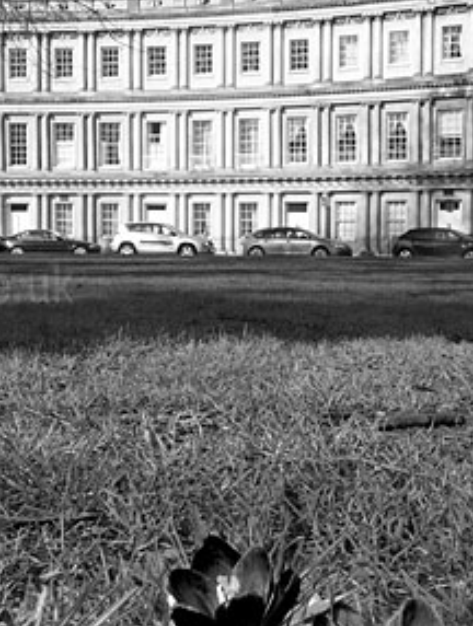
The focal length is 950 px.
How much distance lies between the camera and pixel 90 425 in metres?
2.29

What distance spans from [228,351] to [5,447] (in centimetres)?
198

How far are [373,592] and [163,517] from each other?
0.41 meters

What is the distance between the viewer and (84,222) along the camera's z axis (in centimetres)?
3353

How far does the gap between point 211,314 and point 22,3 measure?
103 inches

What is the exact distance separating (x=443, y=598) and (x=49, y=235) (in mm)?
31906

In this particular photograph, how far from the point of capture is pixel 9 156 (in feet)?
109

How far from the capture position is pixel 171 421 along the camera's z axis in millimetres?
2367

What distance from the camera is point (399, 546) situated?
147cm

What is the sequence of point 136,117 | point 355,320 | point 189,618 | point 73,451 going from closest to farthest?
point 189,618, point 73,451, point 355,320, point 136,117

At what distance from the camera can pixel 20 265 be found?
40.8 feet

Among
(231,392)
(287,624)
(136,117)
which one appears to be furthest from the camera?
(136,117)

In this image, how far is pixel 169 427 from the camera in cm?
229

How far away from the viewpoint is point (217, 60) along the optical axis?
30993mm

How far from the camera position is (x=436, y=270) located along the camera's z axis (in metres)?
14.1

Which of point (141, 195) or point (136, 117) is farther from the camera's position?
point (141, 195)

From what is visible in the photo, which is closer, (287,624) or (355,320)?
(287,624)

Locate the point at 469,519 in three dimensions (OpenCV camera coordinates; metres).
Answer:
(0.37, 0.33, 1.56)

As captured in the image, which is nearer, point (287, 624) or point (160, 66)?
point (287, 624)

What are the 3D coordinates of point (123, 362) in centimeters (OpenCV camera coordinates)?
(-42, 18, 351)

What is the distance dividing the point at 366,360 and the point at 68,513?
234cm

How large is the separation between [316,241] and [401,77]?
630 centimetres

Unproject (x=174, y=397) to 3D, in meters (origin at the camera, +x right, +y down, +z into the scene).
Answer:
(-0.18, 0.24, 2.70)
